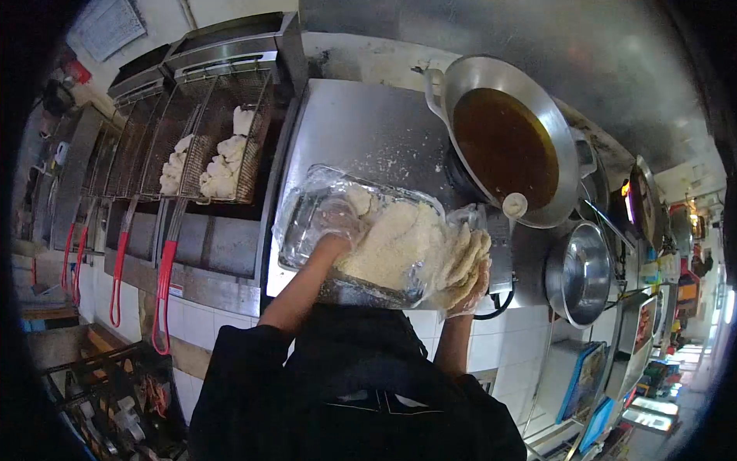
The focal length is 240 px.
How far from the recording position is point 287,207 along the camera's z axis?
560 mm

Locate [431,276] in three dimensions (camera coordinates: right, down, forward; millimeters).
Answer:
(120, 89, 442)

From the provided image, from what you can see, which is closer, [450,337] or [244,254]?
[450,337]

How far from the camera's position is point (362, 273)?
0.570 m

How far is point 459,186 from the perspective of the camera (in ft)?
2.145

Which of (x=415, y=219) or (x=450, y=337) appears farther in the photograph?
(x=415, y=219)

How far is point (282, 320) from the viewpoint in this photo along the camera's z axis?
0.387 metres

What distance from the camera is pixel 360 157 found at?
644 millimetres

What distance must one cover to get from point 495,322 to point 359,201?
4.557 ft

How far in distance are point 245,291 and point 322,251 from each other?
25.1cm

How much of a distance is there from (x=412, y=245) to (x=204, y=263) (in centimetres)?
59.5

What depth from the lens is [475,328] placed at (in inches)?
54.70

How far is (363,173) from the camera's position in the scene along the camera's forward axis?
630 mm

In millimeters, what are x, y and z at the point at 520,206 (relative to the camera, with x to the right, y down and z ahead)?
(281, -45, 376)

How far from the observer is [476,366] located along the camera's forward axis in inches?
53.02

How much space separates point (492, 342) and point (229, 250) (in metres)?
1.643

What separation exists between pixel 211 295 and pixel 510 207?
0.721 metres

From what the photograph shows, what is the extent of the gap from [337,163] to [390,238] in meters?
0.254

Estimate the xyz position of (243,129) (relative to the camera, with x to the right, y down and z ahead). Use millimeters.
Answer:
(-336, -268, 538)

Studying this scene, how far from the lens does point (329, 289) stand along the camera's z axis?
1.921 feet
